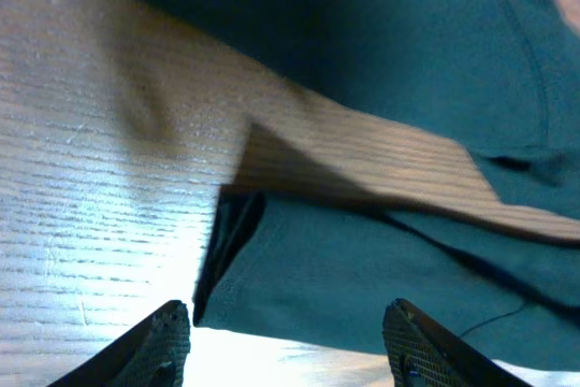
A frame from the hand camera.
**alignment move for the dark cloth at (475, 70) (cm)? No need to be exact. Number only. Positive means right and up.**
9, 5

**What is the projected distance from the fingertips to the dark cloth at (475, 70) along the approach direction (cm)? No need to be exact. Number only.**
10

